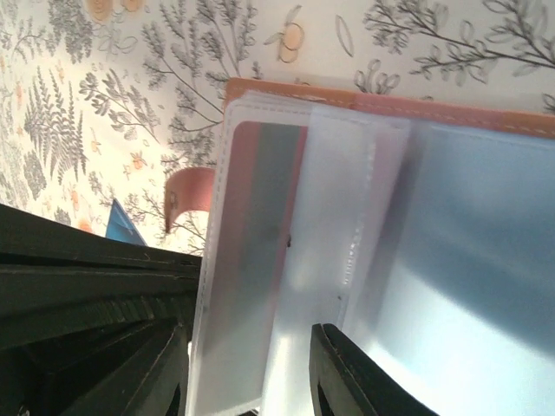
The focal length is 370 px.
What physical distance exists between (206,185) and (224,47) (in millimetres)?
60

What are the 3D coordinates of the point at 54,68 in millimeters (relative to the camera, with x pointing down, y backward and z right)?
(-114, -288, -182)

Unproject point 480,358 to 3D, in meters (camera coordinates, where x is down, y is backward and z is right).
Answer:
(0.040, -0.103, 0.054)

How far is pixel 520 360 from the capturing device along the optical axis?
0.097 meters

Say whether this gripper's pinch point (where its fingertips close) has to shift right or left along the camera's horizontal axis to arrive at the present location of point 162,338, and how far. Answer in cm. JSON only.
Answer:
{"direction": "left", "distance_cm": 1.9}

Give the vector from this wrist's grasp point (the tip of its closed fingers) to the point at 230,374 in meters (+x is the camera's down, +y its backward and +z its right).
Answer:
(0.013, -0.010, -0.007)

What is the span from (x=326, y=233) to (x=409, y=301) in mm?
38

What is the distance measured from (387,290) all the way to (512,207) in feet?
0.139

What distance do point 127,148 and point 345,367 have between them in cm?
20.5

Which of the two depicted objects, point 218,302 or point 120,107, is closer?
point 218,302

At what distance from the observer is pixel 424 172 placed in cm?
10.9

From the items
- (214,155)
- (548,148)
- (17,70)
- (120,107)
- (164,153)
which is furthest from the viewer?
(17,70)

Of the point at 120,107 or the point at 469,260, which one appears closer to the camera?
the point at 469,260

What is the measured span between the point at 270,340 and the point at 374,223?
45 mm

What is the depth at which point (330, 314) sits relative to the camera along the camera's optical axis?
10.4cm

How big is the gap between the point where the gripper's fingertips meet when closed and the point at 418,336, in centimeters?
5.2

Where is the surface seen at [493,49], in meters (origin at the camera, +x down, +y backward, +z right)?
(-0.040, -0.098, 0.054)

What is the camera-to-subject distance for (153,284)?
0.093 metres

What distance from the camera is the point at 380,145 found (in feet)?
0.331

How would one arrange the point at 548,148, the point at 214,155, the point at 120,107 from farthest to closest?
1. the point at 120,107
2. the point at 214,155
3. the point at 548,148

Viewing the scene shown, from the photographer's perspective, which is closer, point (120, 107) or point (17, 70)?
point (120, 107)

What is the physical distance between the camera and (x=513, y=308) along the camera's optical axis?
0.316 ft

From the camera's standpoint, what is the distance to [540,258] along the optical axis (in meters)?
0.092

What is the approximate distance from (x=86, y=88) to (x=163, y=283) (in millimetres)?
219

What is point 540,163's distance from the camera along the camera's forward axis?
91 mm

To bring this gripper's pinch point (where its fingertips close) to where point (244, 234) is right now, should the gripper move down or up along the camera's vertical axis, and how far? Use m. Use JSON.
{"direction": "up", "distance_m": 0.028}

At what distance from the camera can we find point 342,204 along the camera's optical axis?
0.098 m
